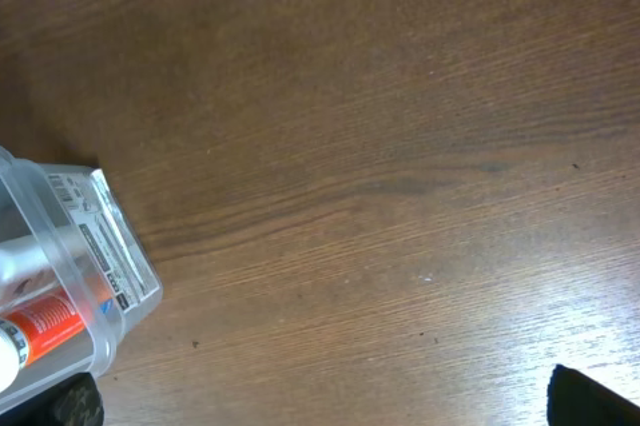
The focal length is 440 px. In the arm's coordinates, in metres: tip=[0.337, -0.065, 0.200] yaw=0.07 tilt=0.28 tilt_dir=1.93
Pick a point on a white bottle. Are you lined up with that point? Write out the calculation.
White bottle: pixel (0, 274)
Spot straight below the gripper: (334, 241)
Error right in the image ≈ -0.168 m
Error up in the image ≈ -0.004 m
Image right, in the arm's axes = (cos(yaw), sin(yaw)) = (cos(0.07), sin(0.07)) = (0.998, 0.070)
Image up, in the arm's axes = (-sin(yaw), cos(yaw)) = (-0.070, 0.998)
Move = error right × image right + error up × image up = -0.168 × (0.998, 0.070) + (-0.004) × (-0.070, 0.998) = (-0.167, -0.016) m
New position = tip + move = (0.337, -0.065) + (-0.167, -0.016) = (0.170, -0.081) m
Distance to move = √((-0.167)² + (-0.016)²) = 0.168 m
Lined up (within 0.02 m)? 0.168 ≥ 0.02, so no
